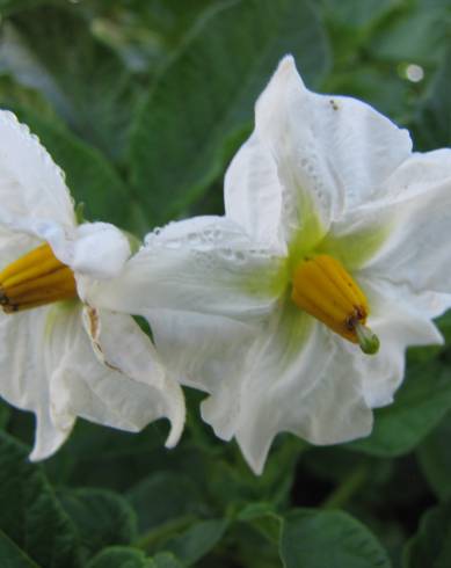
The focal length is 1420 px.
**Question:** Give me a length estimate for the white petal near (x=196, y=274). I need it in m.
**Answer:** 0.015 meters.

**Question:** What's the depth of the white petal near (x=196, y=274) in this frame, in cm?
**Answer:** The depth is 10.7 centimeters.

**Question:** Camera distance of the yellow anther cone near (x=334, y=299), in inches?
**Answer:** About 4.4 inches.

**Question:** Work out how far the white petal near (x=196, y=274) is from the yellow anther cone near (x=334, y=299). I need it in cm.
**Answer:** Estimated: 1.2 centimeters.

